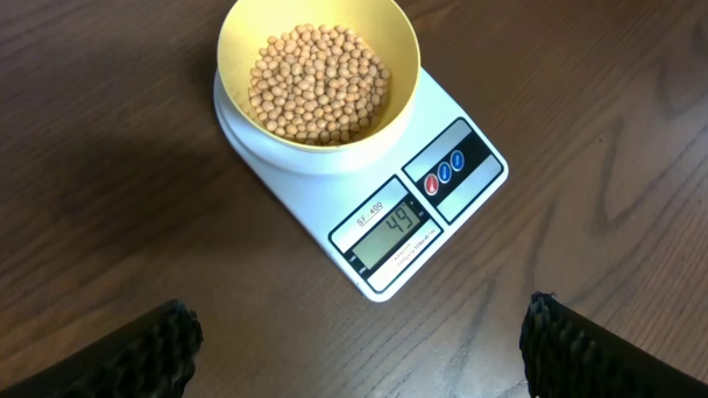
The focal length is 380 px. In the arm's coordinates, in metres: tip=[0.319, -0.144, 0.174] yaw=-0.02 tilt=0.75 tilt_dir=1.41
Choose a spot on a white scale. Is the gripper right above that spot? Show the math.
White scale: at (381, 204)
Going straight down, the gripper lands at: (325, 308)
Error right in the picture ≈ 0.036 m
Error up in the picture ≈ 0.072 m
Picture right, in the arm's axes = (cos(yaw), sin(yaw)) = (cos(-0.02), sin(-0.02)) = (1.000, -0.020)
Picture up, in the arm's axes = (-sin(yaw), cos(yaw)) = (0.020, 1.000)
Move = error right * picture right + error up * picture up = 0.036 * (1.000, -0.020) + 0.072 * (0.020, 1.000) = (0.037, 0.071) m
New position = tip + move = (0.319, -0.144) + (0.037, 0.071) = (0.356, -0.073) m
Length of the move = sqrt(0.037^2 + 0.071^2) = 0.080 m
Lined up (within 0.02 m)? 0.080 >= 0.02, so no
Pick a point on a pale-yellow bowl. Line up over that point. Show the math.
Pale-yellow bowl: at (285, 2)
Going straight down, the gripper lands at: (325, 308)
Error right in the picture ≈ -0.037 m
Error up in the picture ≈ 0.192 m
Picture right, in the arm's axes = (cos(yaw), sin(yaw)) = (cos(-0.02), sin(-0.02)) = (1.000, -0.020)
Picture up, in the arm's axes = (-sin(yaw), cos(yaw)) = (0.020, 1.000)
Move = error right * picture right + error up * picture up = -0.037 * (1.000, -0.020) + 0.192 * (0.020, 1.000) = (-0.033, 0.193) m
New position = tip + move = (0.319, -0.144) + (-0.033, 0.193) = (0.286, 0.049) m
Length of the move = sqrt((-0.033)^2 + 0.193^2) = 0.196 m
Already lined up (within 0.02 m)? 0.196 >= 0.02, so no
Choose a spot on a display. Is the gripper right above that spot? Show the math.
Display: at (399, 222)
Going straight down, the gripper lands at: (325, 308)
Error right in the picture ≈ 0.050 m
Error up in the picture ≈ 0.060 m
Picture right, in the arm's axes = (cos(yaw), sin(yaw)) = (cos(-0.02), sin(-0.02)) = (1.000, -0.020)
Picture up, in the arm's axes = (-sin(yaw), cos(yaw)) = (0.020, 1.000)
Move = error right * picture right + error up * picture up = 0.050 * (1.000, -0.020) + 0.060 * (0.020, 1.000) = (0.051, 0.059) m
New position = tip + move = (0.319, -0.144) + (0.051, 0.059) = (0.370, -0.085) m
Length of the move = sqrt(0.051^2 + 0.059^2) = 0.078 m
Lined up (within 0.02 m)? 0.078 >= 0.02, so no
